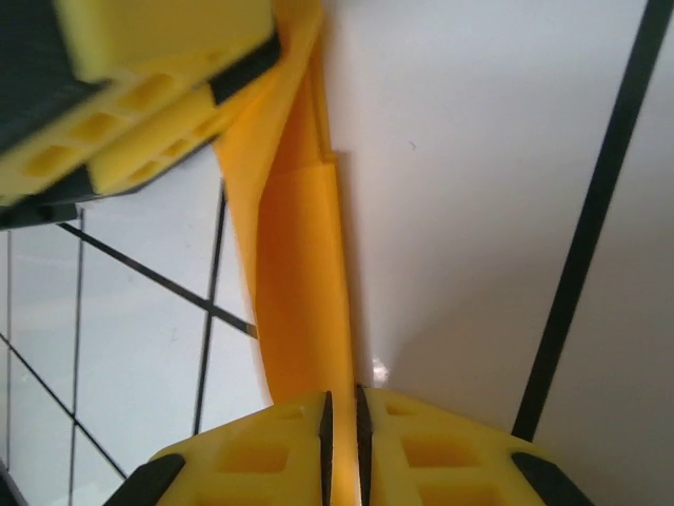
Give me the fingertip distance to the paper at (300, 275). [cm] No need to be exact.
around 4 centimetres
